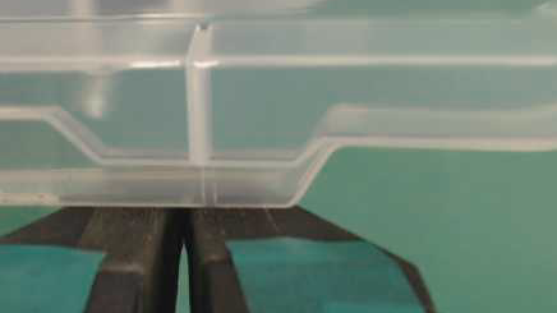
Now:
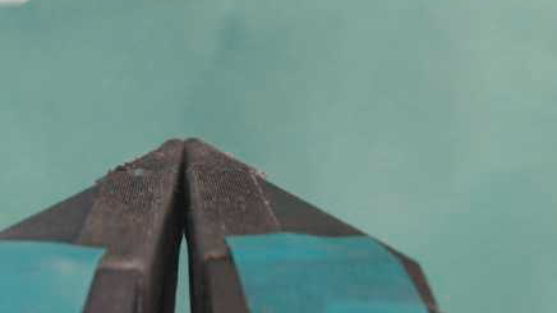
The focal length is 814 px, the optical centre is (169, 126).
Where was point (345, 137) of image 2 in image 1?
out of view
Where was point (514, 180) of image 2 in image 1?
out of view
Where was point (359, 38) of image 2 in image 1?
out of view
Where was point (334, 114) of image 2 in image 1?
out of view
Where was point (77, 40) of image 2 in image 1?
out of view
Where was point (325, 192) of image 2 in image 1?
out of view
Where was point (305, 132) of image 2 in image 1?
out of view
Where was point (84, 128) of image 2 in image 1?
out of view
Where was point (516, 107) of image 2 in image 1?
out of view
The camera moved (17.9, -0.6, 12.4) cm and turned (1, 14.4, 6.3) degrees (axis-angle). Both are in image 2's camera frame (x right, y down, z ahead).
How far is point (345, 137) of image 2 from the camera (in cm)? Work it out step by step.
Match in image 1: out of view, so can't triangulate
Depth by eye ≈ 25.8 cm
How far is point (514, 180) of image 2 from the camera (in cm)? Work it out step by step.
Match in image 1: out of view, so can't triangulate
Depth by eye ≈ 27.2 cm
